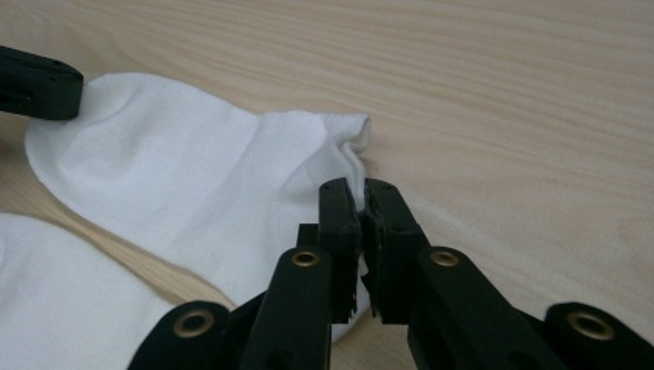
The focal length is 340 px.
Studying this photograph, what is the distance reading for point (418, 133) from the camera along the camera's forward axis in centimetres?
15.4

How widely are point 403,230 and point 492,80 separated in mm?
126

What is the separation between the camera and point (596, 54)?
0.164 metres

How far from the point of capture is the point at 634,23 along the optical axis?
171 mm

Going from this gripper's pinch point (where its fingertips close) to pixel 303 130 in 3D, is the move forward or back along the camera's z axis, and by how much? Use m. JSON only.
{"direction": "forward", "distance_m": 0.035}

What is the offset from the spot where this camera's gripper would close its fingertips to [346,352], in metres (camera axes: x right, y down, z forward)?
(-0.002, 0.050, 0.001)

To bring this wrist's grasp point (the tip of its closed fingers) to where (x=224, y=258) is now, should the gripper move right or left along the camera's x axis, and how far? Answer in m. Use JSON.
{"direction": "left", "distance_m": 0.045}

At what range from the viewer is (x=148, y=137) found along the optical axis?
0.168 meters

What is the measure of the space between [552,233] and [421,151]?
0.059 m

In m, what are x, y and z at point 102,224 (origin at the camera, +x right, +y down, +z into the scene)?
(-0.097, 0.017, 0.144)

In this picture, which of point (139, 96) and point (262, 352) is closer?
point (262, 352)

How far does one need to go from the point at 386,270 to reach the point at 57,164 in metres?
0.173

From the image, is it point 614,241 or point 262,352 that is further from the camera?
point 614,241

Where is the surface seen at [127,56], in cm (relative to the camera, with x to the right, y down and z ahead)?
(-12.7, -8.2, 21.2)

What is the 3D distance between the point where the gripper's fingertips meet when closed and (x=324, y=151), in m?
0.028

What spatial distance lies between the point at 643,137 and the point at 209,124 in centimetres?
19.4

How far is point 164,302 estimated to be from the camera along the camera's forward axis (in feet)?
0.410

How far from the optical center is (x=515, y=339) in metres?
0.049

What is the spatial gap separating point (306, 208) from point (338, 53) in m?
0.106

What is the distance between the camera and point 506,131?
0.149m

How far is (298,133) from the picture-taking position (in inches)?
5.80

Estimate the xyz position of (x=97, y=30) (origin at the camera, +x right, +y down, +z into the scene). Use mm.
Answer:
(-159, -108, 231)

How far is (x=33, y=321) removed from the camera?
0.424ft

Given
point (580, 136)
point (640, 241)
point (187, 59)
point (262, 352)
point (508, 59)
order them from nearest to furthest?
point (262, 352) → point (640, 241) → point (580, 136) → point (508, 59) → point (187, 59)

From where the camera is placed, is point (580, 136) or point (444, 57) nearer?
point (580, 136)

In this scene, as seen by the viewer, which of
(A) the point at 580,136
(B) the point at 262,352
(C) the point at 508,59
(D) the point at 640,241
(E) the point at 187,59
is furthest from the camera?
(E) the point at 187,59

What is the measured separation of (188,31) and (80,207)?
5.12 inches
